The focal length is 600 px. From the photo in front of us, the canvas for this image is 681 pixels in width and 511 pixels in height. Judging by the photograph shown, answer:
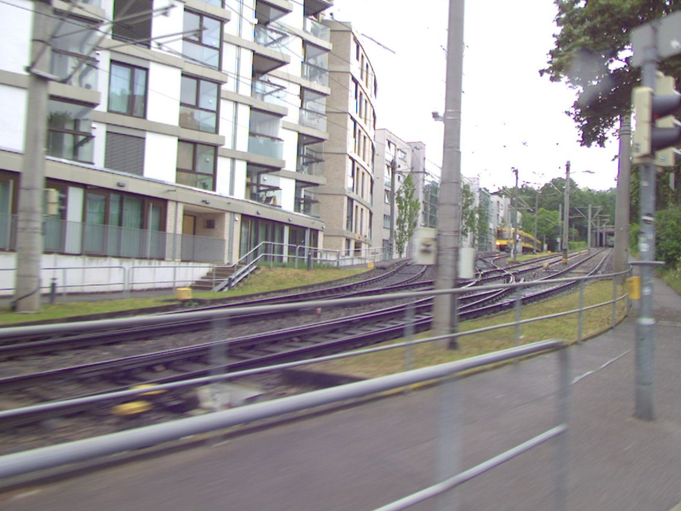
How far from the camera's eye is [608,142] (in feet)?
47.3

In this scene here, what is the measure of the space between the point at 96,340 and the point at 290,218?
77.2ft

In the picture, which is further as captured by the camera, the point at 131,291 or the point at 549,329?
the point at 131,291

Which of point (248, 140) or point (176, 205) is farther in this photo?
point (248, 140)

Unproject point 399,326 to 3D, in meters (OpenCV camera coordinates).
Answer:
(1.08, 1.25, 10.93)

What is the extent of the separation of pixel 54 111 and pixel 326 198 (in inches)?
872

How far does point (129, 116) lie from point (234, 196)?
19.7 feet

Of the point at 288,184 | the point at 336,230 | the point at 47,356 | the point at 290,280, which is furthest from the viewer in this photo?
the point at 336,230

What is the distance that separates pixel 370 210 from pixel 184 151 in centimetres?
2698

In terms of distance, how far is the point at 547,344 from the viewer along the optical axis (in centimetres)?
826

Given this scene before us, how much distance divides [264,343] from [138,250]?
11.6 metres

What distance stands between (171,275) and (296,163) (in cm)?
1636

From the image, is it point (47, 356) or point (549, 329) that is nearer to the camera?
point (47, 356)

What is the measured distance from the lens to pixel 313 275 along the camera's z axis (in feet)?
80.5

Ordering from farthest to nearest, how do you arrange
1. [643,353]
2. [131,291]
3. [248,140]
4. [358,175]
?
[358,175] → [248,140] → [131,291] → [643,353]

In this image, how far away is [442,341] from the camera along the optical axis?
8200mm

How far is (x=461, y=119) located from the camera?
8314mm

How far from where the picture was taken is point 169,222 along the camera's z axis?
24255mm

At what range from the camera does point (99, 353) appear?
9227 millimetres

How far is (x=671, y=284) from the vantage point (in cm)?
2103

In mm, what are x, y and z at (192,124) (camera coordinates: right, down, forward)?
(-7265, -6207, 29123)

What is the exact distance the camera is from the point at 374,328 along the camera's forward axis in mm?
11954

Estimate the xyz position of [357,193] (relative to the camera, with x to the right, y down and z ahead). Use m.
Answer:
(1.33, -4.58, 45.38)
